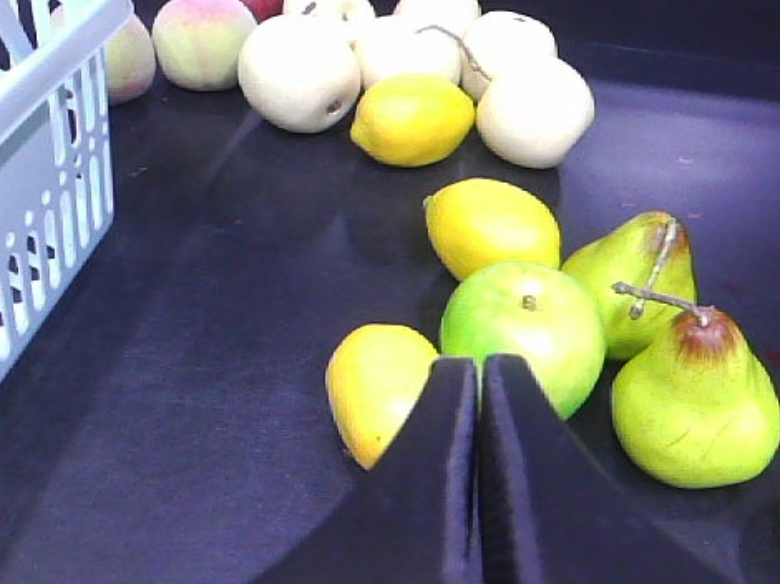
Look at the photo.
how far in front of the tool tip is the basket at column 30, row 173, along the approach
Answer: 9.9 inches.
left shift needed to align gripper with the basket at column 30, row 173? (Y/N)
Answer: Y.
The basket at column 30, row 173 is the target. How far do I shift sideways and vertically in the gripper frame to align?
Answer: 7.7 inches to the left and 1.8 inches down.
